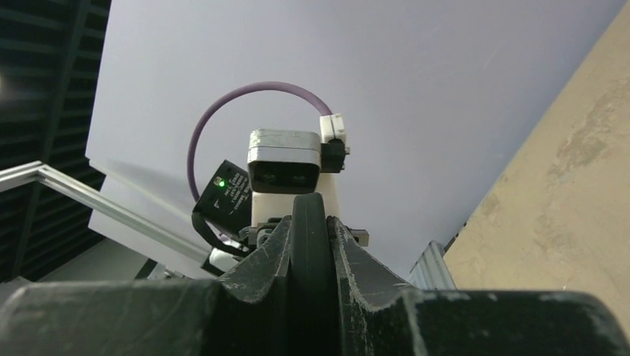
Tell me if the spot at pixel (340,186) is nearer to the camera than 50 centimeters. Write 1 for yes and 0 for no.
0
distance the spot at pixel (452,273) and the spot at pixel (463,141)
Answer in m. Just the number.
0.270
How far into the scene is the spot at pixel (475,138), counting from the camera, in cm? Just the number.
70.6
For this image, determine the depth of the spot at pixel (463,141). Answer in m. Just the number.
0.712
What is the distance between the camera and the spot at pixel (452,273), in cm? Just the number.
65.6
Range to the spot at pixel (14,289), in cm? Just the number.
270.1
